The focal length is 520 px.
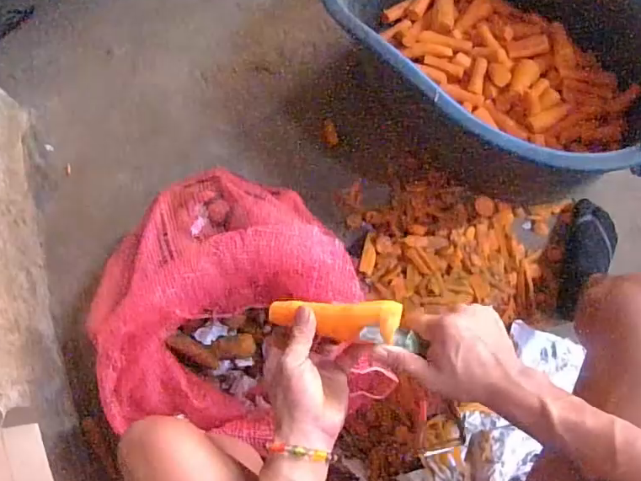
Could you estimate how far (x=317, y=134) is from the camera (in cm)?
108.5

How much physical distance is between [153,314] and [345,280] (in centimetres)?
29.0

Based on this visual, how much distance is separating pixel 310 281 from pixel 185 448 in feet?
1.023

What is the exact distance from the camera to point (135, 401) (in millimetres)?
715

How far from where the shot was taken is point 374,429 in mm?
801

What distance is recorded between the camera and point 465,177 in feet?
3.238

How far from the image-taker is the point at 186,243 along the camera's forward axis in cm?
78.1

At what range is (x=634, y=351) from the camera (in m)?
0.415

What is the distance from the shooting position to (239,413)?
77.5 centimetres

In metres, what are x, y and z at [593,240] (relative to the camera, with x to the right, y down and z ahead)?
(0.518, -0.019, 0.894)

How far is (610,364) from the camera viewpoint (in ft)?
1.442

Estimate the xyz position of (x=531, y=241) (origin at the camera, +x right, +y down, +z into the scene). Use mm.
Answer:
(398, -8, 927)

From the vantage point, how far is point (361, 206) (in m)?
0.992

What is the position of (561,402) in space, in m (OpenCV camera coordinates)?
(0.221, 0.142, 0.419)
